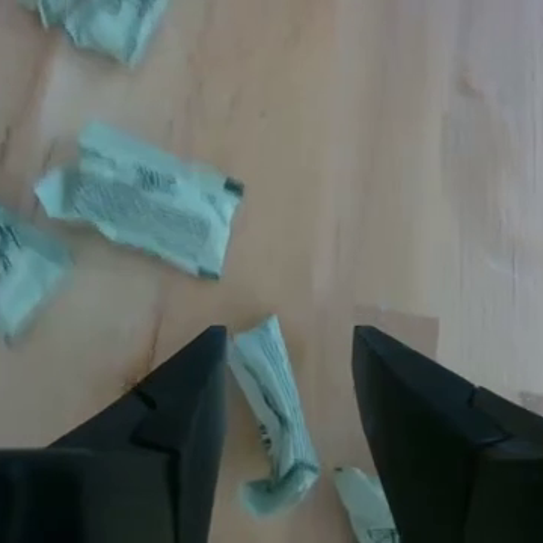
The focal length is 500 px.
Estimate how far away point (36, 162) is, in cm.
14.5
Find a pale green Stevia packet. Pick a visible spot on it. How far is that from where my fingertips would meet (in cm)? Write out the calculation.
Where the fingertips would meet: at (303, 352), depth ≈ 10.9 cm
Pale green Stevia packet: at (260, 362), depth ≈ 13.9 cm
Forward = object depth − fingertip depth = 13.9 − 10.9 = 3.0 cm
Right of the fingertips ≈ -0.9 cm
Down from the fingertips ≈ 0.8 cm
Distance = √(forward² + right² + down²) = √(3.0² + (-0.9)² + 0.8²) = 3.2 cm
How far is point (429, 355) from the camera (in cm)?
15.6
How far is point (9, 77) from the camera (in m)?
0.148
